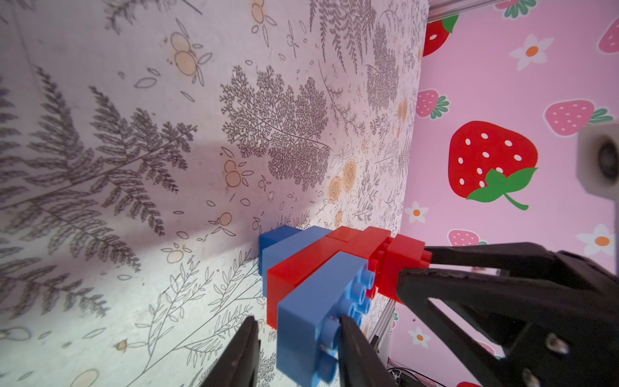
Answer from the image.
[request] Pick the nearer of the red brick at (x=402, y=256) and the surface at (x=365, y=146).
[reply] The red brick at (x=402, y=256).
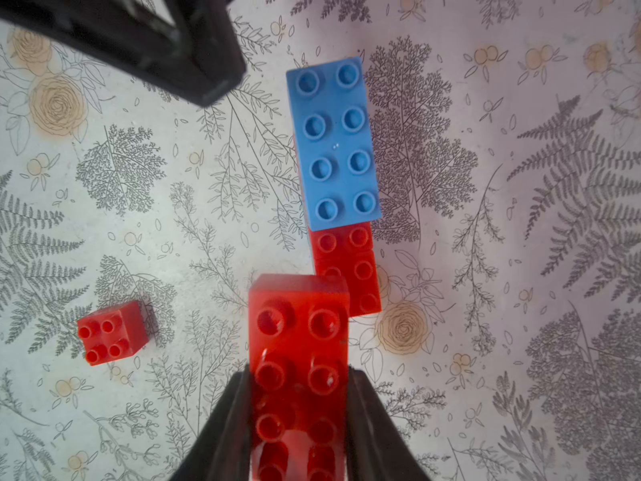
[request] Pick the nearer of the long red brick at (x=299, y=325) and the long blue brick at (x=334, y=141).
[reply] The long red brick.
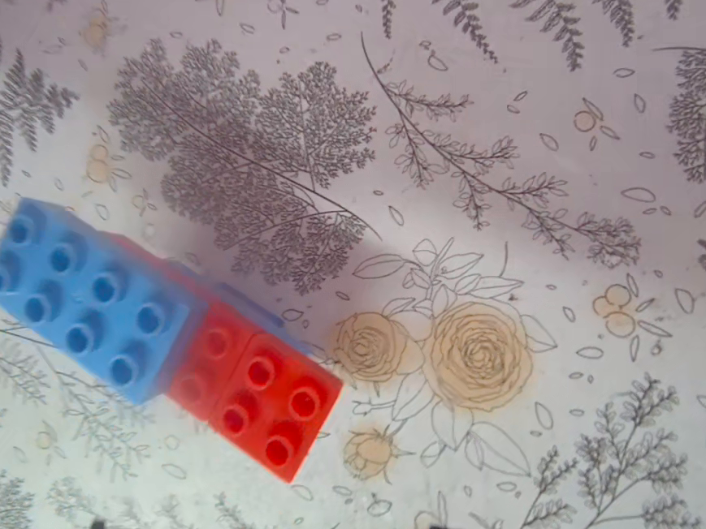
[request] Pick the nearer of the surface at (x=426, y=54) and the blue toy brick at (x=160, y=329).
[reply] The blue toy brick at (x=160, y=329).
